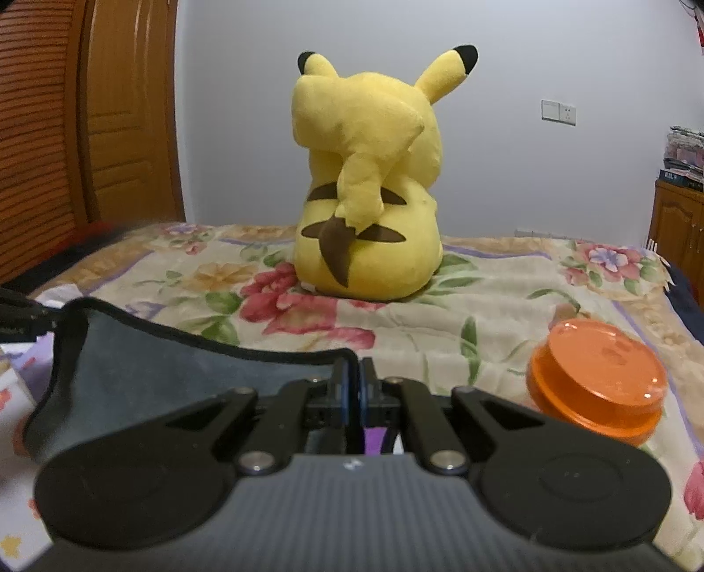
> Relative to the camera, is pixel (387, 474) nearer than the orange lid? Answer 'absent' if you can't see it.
yes
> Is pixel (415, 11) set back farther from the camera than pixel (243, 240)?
yes
